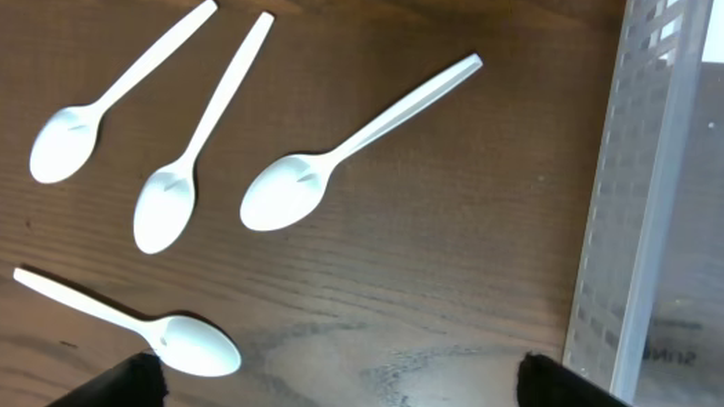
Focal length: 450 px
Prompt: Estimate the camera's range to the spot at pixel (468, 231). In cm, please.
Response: 26.5 centimetres

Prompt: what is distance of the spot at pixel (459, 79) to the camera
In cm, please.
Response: 26.2 centimetres

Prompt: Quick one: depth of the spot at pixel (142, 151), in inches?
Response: 11.1 inches

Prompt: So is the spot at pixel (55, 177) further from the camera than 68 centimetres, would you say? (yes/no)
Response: No

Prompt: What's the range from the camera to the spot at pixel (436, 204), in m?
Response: 0.266 metres

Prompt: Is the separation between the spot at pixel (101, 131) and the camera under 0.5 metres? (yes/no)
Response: Yes

